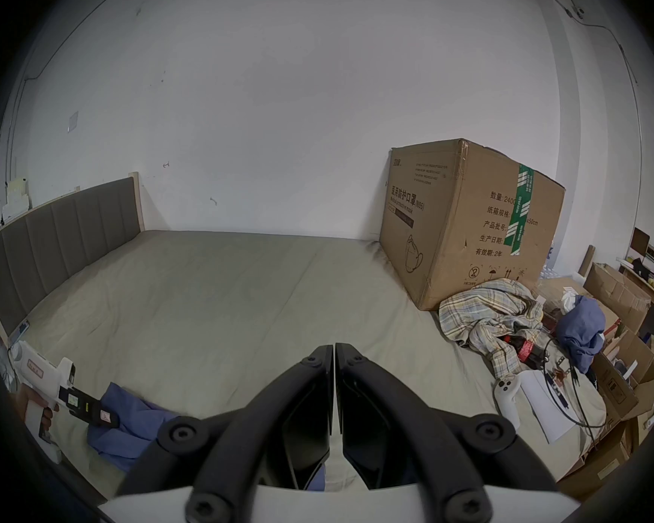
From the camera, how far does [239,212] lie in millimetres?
1080

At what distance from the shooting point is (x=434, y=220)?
0.546m

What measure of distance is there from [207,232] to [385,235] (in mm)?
963

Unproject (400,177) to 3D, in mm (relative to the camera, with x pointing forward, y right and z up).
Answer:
(834, 312, 359)

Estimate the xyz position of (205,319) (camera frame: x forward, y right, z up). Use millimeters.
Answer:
(491, -317, -153)

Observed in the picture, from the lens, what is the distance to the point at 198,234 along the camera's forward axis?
1.039 meters

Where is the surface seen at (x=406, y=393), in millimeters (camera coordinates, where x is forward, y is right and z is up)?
(62, 27, -47)

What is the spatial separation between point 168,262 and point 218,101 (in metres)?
0.838

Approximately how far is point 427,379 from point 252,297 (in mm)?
506

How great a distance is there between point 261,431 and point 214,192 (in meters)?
1.223

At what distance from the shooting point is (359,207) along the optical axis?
1.083 meters

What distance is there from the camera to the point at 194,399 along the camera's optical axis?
0.962ft

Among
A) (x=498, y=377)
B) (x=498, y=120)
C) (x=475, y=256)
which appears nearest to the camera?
(x=498, y=377)

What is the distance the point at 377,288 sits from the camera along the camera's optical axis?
702 millimetres

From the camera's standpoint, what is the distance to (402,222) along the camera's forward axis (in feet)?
2.612

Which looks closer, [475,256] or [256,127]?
[475,256]

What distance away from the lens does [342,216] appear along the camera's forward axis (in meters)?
1.103

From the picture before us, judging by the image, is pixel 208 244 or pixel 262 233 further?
pixel 262 233

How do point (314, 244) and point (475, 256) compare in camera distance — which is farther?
point (314, 244)

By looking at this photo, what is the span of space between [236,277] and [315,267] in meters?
0.288

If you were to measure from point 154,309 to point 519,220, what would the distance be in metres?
1.115

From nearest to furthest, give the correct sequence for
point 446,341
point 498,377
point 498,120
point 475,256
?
point 498,377 < point 446,341 < point 475,256 < point 498,120

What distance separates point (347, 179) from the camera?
101.7cm
